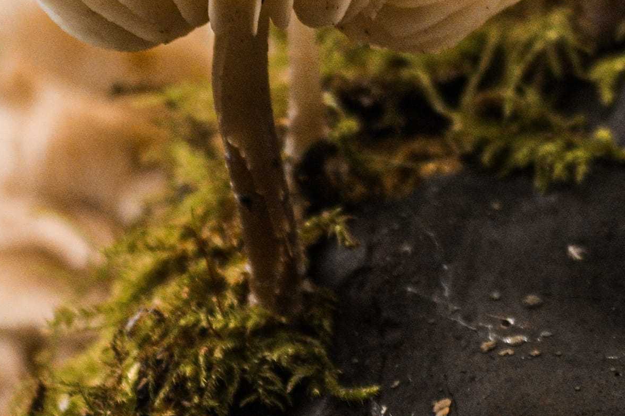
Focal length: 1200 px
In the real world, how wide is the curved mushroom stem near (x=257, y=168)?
roughly 0.4 centimetres
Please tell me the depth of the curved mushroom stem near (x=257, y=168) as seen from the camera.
roughly 8.6 centimetres
